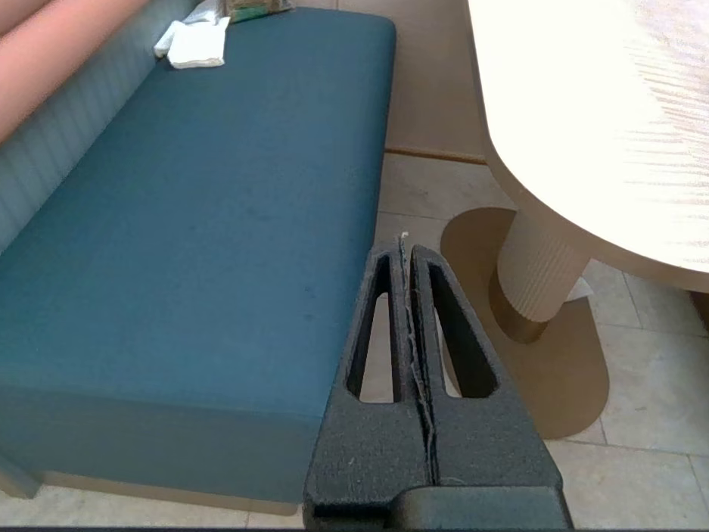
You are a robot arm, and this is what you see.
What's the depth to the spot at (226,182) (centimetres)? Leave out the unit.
76.5
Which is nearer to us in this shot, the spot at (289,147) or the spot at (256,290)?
spot at (256,290)
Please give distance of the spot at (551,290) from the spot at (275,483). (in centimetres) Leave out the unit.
67.7
